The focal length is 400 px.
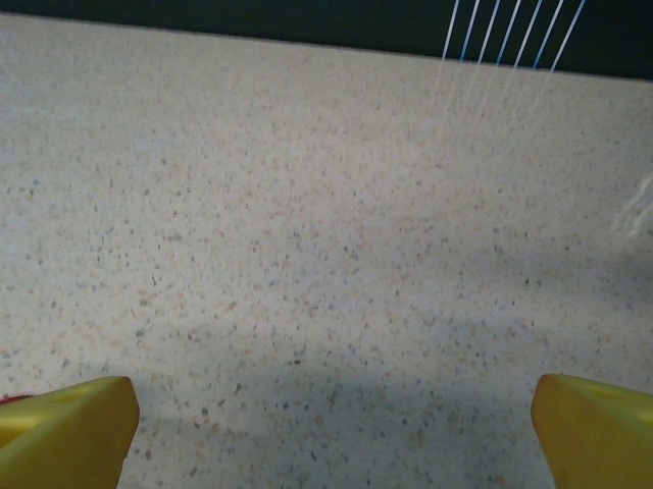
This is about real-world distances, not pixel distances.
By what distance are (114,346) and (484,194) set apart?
0.756ft

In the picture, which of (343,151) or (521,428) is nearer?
(521,428)

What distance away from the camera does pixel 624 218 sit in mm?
252

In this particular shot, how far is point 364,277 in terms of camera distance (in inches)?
8.33

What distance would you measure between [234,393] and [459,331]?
10.8 cm

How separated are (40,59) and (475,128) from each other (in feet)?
1.285

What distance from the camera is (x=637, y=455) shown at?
64 millimetres

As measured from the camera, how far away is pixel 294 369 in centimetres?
17.6

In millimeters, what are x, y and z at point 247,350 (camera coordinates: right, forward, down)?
(-37, 181, 46)

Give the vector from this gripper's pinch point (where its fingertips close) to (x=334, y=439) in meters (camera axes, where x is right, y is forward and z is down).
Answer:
(0.001, 0.064, 0.041)

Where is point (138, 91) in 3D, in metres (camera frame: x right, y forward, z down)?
(-0.159, 0.332, -0.132)

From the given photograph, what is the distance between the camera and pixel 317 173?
0.882ft

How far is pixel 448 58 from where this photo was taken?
1.331ft

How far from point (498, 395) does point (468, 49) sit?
0.354m

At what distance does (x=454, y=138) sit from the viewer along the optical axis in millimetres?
305

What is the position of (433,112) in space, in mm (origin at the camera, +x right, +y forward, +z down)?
(87, 329, -113)

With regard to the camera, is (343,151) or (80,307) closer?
(80,307)

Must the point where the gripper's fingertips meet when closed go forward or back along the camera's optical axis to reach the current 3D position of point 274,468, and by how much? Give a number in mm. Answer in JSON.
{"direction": "forward", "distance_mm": 56}

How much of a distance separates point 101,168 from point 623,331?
1.045 ft

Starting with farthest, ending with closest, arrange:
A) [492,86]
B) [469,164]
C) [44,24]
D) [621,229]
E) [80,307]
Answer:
[44,24] > [492,86] > [469,164] > [621,229] > [80,307]

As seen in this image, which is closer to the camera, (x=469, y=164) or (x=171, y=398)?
(x=171, y=398)

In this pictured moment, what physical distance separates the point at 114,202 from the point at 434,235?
0.193 m

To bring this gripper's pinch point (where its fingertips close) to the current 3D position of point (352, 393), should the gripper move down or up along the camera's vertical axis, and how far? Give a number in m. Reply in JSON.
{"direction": "down", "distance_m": 0.027}

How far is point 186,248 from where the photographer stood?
0.722 ft

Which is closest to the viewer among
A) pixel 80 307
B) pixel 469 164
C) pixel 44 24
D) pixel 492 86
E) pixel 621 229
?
pixel 80 307

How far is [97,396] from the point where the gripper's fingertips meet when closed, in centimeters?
5.0

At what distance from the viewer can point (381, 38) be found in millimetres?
401
